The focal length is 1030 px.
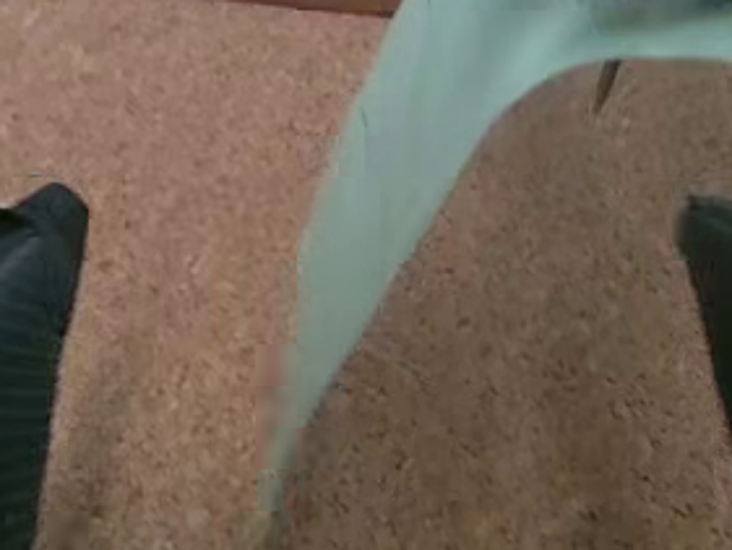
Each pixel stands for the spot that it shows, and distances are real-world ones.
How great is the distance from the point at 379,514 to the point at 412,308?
3.7 centimetres

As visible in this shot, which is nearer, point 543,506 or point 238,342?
point 543,506

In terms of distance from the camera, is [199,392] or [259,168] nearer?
[199,392]

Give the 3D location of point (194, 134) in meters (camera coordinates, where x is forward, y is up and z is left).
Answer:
(0.207, 0.029, 0.035)

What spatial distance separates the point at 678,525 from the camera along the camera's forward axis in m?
0.144

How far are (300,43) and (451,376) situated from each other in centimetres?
9.6

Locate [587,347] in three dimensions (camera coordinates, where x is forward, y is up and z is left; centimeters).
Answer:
(16.4, -1.1, -3.4)

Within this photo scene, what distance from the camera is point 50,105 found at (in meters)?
0.217

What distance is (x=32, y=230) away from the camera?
0.295ft

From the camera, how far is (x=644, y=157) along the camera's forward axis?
0.633 ft

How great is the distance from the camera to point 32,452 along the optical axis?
0.088 metres

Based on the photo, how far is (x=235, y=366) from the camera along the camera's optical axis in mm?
166

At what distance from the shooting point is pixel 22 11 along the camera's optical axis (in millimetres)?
243

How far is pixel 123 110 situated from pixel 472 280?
0.284 ft

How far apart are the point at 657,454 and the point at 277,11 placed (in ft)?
0.443

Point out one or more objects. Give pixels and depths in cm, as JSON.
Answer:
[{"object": "corkboard", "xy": [118, 368], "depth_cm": 16.7}]

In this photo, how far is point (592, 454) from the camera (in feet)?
0.498

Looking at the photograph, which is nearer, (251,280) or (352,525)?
(352,525)
